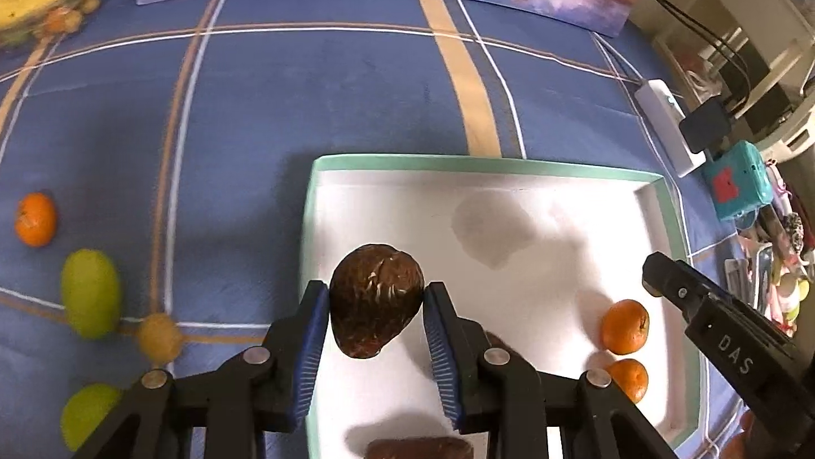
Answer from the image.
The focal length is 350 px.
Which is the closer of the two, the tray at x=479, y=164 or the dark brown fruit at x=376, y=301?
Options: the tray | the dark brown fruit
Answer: the dark brown fruit
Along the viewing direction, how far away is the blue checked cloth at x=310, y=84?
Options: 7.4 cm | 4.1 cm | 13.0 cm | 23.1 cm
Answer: 23.1 cm
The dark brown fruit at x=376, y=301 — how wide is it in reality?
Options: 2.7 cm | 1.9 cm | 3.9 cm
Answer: 3.9 cm
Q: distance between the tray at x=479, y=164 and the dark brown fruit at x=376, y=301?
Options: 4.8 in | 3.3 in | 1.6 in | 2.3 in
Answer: 4.8 in
